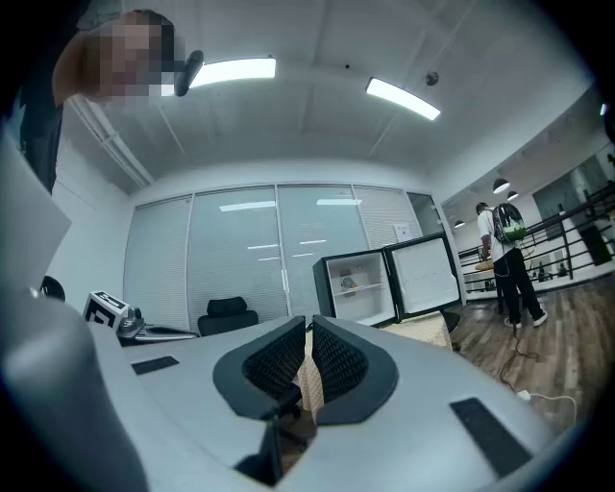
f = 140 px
How far back from the lens is the spot at pixel (281,267)? Tell me briefly.
About 1.54 m.
Camera distance of the small white notice @ (402,232)? Answer in a sentence.
It's 2.00 m away.
Which object, the spot at pixel (181,223) or the spot at pixel (346,154), has more distance to the camera? Tell me briefly.
Probably the spot at pixel (346,154).
Report the depth value at the spot at pixel (342,265). Answer in a sentence.
The depth is 1.05 m.
At what distance from the camera does the spot at pixel (291,121) appear? Answer in a sentence.
The depth is 2.03 m.
Is the spot at pixel (258,218) more than 0.9 m from where the picture was taken? (yes/no)
Yes
